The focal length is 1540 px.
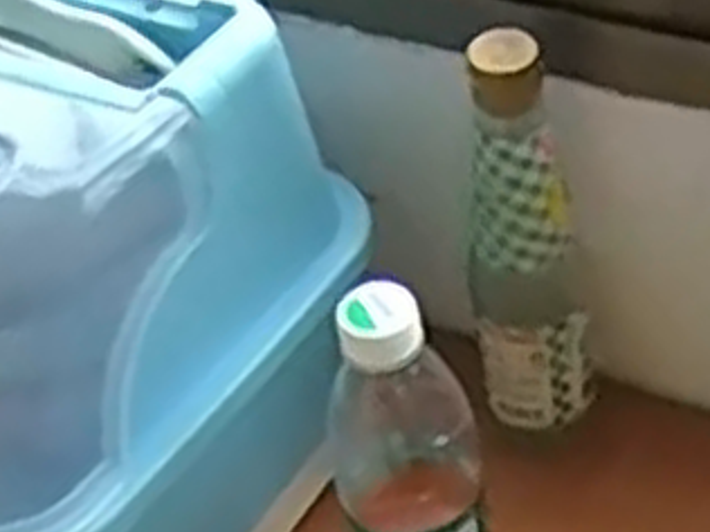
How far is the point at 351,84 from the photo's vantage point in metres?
0.826

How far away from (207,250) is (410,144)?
18.4 centimetres

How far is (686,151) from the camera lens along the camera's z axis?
75.1 cm

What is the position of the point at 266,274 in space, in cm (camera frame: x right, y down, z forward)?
(-4.1, 0.4, 72.7)

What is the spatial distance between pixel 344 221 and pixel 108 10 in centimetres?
15.2

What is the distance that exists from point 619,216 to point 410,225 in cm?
13.6

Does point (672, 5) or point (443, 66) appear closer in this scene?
point (672, 5)

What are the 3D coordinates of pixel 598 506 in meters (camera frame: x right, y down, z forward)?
(0.129, 0.127, 0.809)

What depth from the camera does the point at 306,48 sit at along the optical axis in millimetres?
806

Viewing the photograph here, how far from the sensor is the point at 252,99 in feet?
2.265

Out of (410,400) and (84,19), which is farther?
(84,19)

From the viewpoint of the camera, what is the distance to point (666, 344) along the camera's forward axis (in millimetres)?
824

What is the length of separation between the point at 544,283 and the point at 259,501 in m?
0.185

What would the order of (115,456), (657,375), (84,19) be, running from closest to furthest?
1. (115,456)
2. (84,19)
3. (657,375)

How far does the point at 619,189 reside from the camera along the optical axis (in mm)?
779

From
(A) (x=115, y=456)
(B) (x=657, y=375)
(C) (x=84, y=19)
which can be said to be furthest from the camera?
(B) (x=657, y=375)

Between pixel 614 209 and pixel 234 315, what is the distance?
206 millimetres

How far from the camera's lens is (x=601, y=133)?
761mm

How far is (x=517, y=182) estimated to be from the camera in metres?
0.721

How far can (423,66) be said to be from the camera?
82.1 cm

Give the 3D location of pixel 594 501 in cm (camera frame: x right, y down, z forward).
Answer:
(12.7, 12.5, 81.2)

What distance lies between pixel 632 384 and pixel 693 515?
8.9cm

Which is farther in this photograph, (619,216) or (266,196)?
(619,216)
